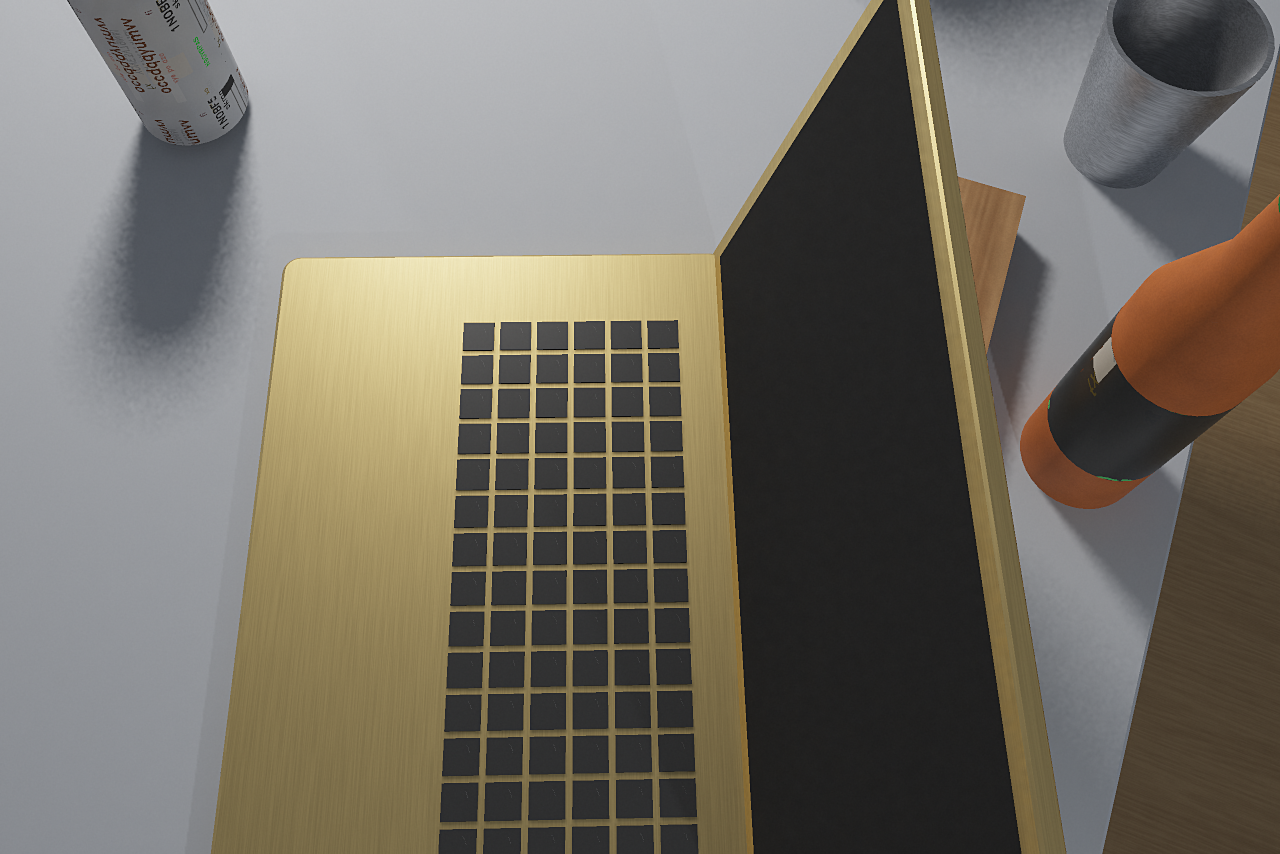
The cup at pixel <1150, 113> lies at roughly 55.8 centimeters from the camera.
The spot at <411, 445> lies at roughly 54.6 centimeters from the camera.
The camera is separated from the laptop at pixel <652, 532> by 53.0 centimeters.
The spot at <741, 761> has a depth from the camera of 48.9 centimeters.
Measured from the camera, the spot at <486, 487> is 53.7 centimeters away.
Of the spot at <656, 419> and the spot at <274, 819>, the more distant from the viewpoint is the spot at <656, 419>.
